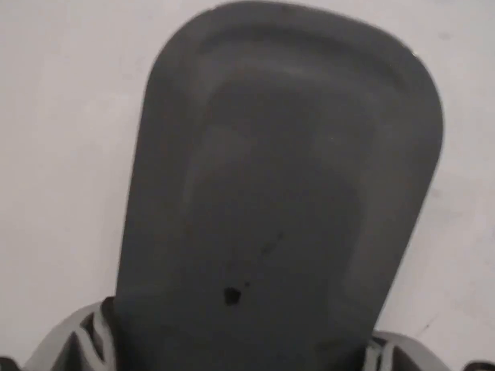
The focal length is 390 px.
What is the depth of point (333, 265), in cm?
8.8
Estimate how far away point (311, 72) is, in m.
0.074
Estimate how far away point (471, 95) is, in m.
0.085
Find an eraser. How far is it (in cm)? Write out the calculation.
Pixel: (265, 238)
Edge pixels: (125, 214), (396, 275)
Apparent size = √((396 - 125)² + (275 - 214)²) = 278 px
Real size ≈ 6.5 cm
Distance from the camera = focal length · real size / apparent size = 390 · 6.5 / 278 = 9.1 cm
